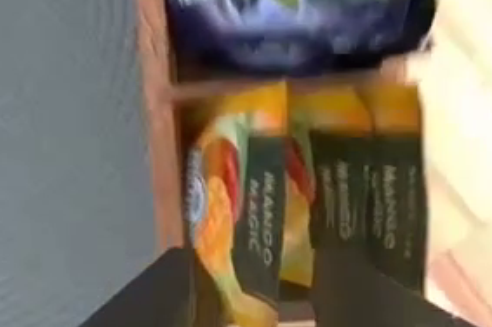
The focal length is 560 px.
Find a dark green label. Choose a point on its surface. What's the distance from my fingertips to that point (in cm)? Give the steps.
Where the fingertips would meet: pixel (258, 272), depth ≈ 10.9 cm
Dark green label: pixel (256, 242), depth ≈ 14.2 cm
Ahead = object depth − fingertip depth = 14.2 − 10.9 = 3.3 cm
Right of the fingertips ≈ 0.3 cm
Down from the fingertips ≈ -0.2 cm
Straight-line distance = √(ahead² + right² + down²) = √(3.3² + 0.3² + (-0.2)²) = 3.3 cm
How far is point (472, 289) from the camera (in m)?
0.214
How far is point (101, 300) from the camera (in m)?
0.229
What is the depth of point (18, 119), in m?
0.221
